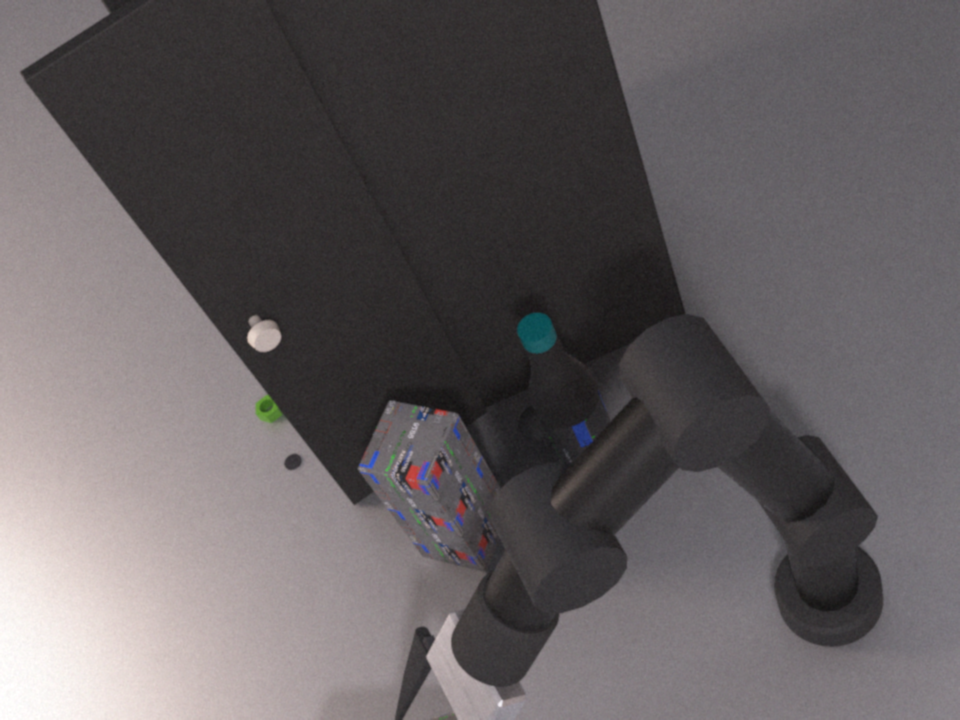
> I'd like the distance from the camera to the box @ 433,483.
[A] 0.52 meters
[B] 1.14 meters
[B]
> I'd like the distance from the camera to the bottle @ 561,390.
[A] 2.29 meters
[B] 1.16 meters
[B]
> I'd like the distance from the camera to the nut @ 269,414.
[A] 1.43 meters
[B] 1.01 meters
[A]
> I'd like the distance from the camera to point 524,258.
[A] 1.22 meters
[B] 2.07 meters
[A]
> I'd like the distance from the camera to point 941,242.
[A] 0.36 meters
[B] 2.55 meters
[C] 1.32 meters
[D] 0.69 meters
[C]
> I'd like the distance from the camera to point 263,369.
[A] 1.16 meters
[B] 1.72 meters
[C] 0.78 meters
[A]
